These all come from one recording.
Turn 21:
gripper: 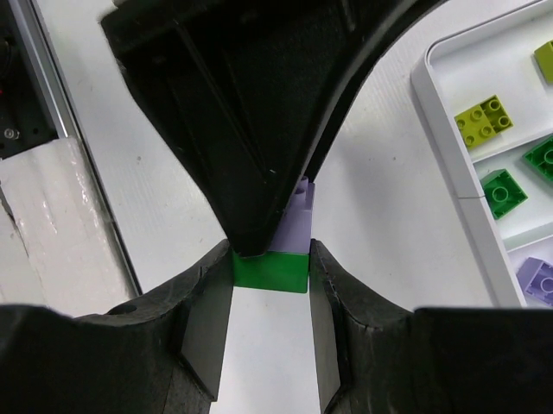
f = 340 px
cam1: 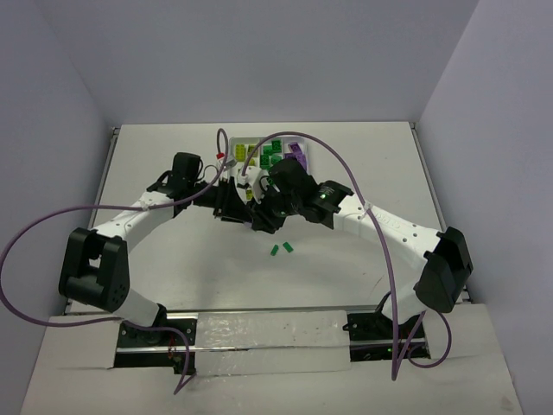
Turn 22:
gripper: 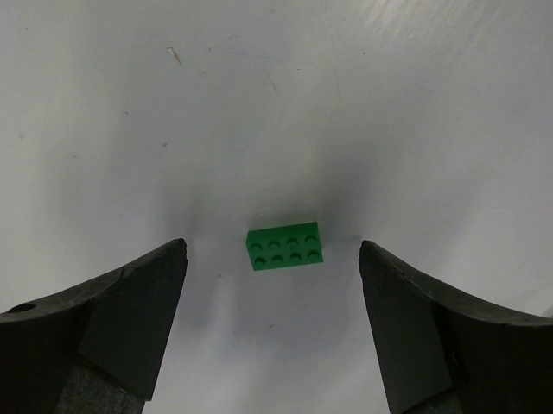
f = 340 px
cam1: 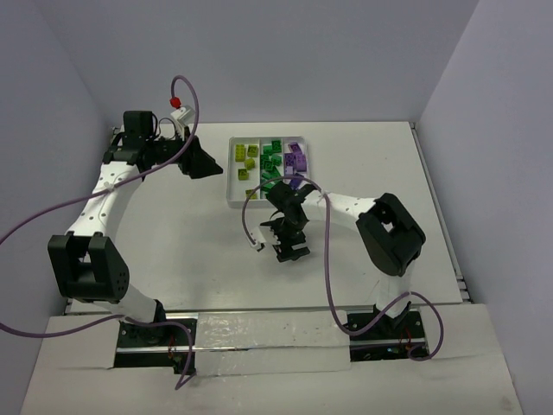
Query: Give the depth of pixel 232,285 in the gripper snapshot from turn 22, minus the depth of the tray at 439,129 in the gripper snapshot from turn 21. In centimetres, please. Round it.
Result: -13 centimeters
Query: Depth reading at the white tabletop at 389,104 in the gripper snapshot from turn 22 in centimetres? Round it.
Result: 12 centimeters
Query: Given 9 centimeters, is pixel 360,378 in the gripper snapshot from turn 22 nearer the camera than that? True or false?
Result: false
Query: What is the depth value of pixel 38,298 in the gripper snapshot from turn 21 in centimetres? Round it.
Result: 36 centimeters
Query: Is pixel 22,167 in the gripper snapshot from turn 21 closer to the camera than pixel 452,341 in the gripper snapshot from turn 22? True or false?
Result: false
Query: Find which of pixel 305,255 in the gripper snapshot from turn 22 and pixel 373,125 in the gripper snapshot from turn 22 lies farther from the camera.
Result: pixel 305,255 in the gripper snapshot from turn 22
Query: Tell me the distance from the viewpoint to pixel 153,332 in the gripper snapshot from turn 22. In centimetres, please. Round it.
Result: 11 centimeters
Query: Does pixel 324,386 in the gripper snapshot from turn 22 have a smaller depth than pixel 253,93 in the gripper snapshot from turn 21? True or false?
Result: false
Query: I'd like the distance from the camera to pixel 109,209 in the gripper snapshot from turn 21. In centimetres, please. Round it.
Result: 35 centimeters
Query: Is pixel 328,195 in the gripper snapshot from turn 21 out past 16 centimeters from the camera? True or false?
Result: true
